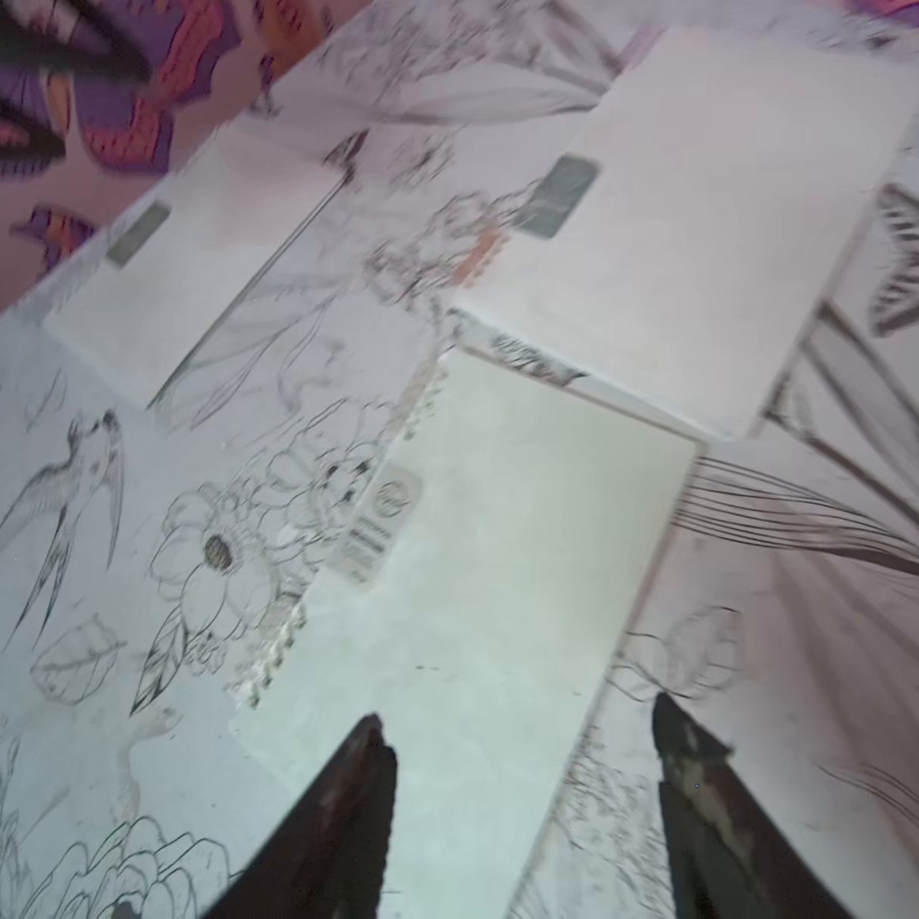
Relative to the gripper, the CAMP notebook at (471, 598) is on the left.
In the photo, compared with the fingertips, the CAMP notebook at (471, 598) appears higher.
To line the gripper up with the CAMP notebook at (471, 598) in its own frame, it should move 2.7cm to the left and 8.2cm down.
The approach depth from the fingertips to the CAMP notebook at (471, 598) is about 13.1cm.
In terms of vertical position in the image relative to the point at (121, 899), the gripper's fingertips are further up.
